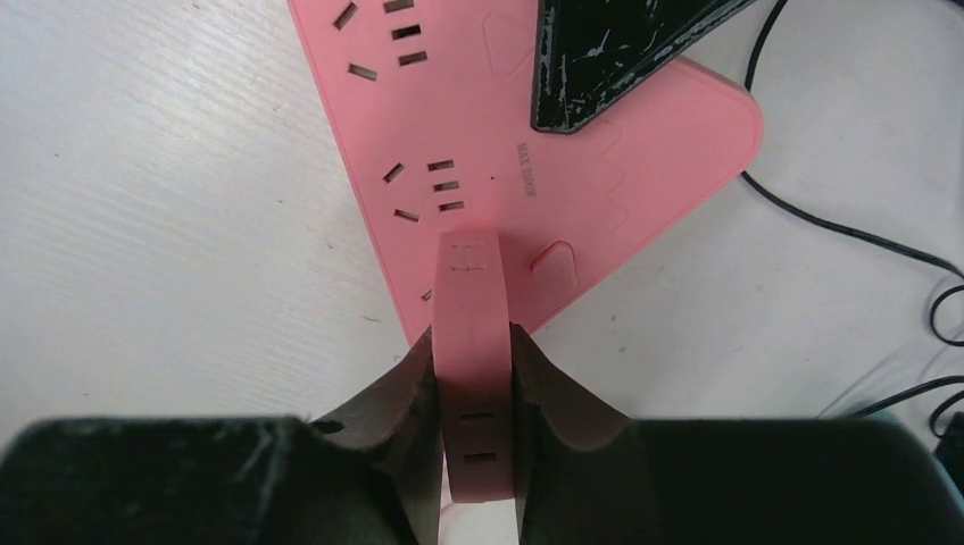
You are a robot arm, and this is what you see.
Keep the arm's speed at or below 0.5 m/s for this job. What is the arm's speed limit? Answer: 0.5 m/s
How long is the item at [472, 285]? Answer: 7.4 cm
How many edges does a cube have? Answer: Twelve edges
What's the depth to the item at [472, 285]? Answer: 12.4 cm
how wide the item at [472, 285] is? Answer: 1.8 cm
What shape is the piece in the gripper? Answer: It looks like a long, narrow rectangular bar.
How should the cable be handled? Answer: Move it gently aside without pulling hard or kinking it.
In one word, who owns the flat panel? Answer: Unknown
